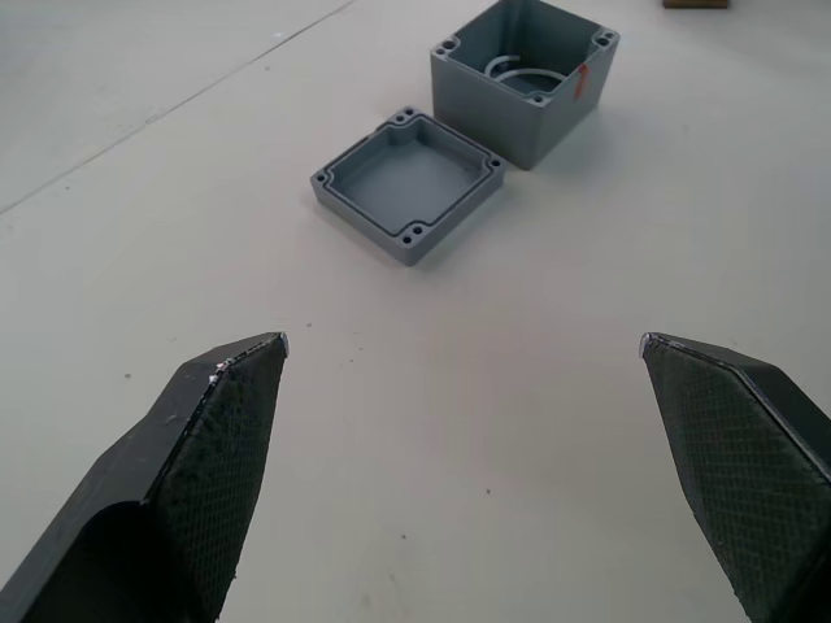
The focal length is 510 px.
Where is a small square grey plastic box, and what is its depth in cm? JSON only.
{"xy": [521, 74], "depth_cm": 30.9}
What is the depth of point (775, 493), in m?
0.064
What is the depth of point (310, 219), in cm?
27.3
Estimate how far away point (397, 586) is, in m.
0.163
